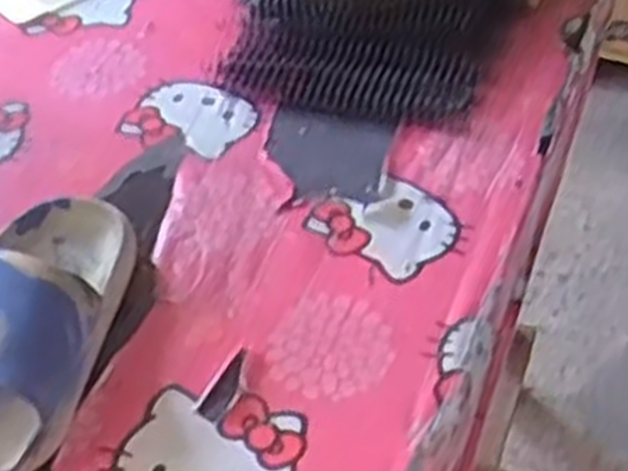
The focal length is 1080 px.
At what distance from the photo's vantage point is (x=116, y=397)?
1.685 ft

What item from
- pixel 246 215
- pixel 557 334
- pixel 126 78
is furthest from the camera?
pixel 557 334

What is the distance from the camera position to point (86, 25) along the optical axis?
2.517ft

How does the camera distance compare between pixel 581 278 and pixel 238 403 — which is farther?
pixel 581 278

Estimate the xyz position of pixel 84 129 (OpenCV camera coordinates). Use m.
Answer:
(-0.142, -0.066, 0.666)

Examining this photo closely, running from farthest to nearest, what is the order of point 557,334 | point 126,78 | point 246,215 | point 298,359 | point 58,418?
1. point 557,334
2. point 126,78
3. point 246,215
4. point 298,359
5. point 58,418

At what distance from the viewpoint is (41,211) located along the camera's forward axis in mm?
577

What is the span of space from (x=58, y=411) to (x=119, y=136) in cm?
23.2

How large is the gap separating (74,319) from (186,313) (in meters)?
0.072

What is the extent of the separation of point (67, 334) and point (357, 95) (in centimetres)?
27.5

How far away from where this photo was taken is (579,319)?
1.708 metres

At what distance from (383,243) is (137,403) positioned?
0.162 metres

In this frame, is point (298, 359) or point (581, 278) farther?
point (581, 278)

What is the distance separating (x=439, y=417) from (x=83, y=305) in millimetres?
173

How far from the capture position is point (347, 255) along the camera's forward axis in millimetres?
584

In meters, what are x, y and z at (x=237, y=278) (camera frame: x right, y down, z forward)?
(-0.040, 0.023, 0.569)

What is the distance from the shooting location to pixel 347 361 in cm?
53.0

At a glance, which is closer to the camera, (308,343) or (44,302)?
(44,302)

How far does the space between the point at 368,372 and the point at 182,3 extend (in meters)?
0.368

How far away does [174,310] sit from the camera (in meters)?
0.551

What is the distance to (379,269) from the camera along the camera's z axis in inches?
22.76

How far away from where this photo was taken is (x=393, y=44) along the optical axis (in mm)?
707

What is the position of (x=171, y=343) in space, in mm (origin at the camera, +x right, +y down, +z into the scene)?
(-70, 53, 538)
